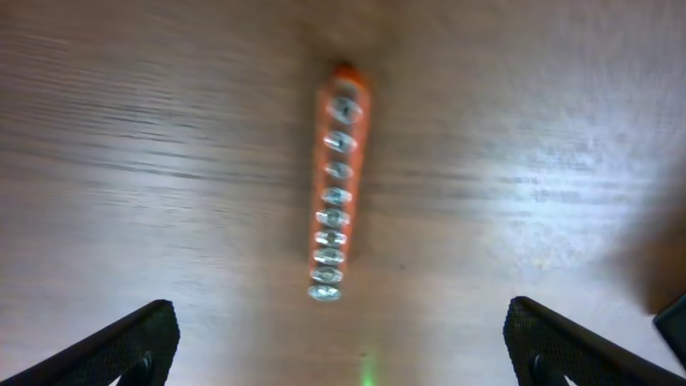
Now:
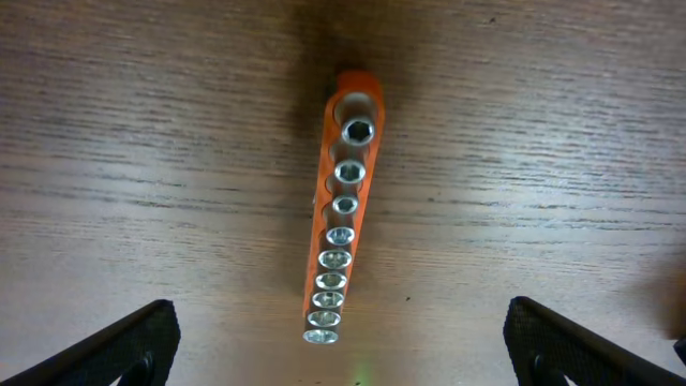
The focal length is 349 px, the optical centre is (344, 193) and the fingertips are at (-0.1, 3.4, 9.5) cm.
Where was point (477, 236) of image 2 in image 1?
[459, 208]
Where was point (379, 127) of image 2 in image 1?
[370, 114]
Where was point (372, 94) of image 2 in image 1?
[362, 87]
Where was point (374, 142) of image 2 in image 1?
[365, 126]
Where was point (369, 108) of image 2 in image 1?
[359, 98]
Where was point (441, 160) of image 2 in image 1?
[426, 140]
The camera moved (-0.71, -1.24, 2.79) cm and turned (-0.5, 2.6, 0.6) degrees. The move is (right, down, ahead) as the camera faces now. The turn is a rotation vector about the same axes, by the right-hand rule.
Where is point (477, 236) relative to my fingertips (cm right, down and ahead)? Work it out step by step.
In image 1: (459, 208)
Lens distortion: small
Corrected for the turn = (459, 208) rotated by (0.5, -2.6, -0.6) degrees = (442, 204)
Parallax in x = 442 - 477 = -35 px
Pixels from centre = 442 - 344 = 98 px
Depth = (focal length * move right - pixels from centre * move ahead) / parallax = (349 * (-0.71) - 98 * 2.79) / (-35) = (-247.79 - 273.42) / (-35) = -521.21 / (-35) = 14.9 cm
Right of the camera = (x - centre x) * depth / focal length = (477 - 344) * 14.9 / 349 = 5.7 cm
Down from the camera = (y - centre y) * depth / focal length = (236 - 193) * 14.9 / 349 = 1.8 cm
From the fingertips = (right, down, depth) - fingertips = (5.7, 1.8, 14.9) - (-0.1, 3.4, 9.5) = (5.8, -1.6, 5.4) cm
Is that point where the fingertips would close? no
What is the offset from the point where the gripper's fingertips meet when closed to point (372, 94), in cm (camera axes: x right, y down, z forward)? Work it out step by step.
In image 1: (362, 87)
Lens distortion: small
Corrected for the turn = (362, 87) rotated by (0.5, -2.6, -0.6) degrees = (345, 84)
Parallax in x = 345 - 372 = -27 px
Pixels from centre = 345 - 344 = 1 px
Depth = (focal length * move right - pixels from centre * move ahead) / parallax = (349 * (-0.71) - 1 * 2.79) / (-27) = (-247.79 - 2.79) / (-27) = -250.58 / (-27) = 9.3 cm
Right of the camera = (x - centre x) * depth / focal length = (372 - 344) * 9.3 / 349 = 0.7 cm
Down from the camera = (y - centre y) * depth / focal length = (94 - 193) * 9.3 / 349 = -2.6 cm
From the fingertips = (right, down, depth) - fingertips = (0.7, -2.6, 9.3) - (-0.1, 3.4, 9.5) = (0.8, -6.0, -0.2) cm
Is that point where the fingertips would close? no
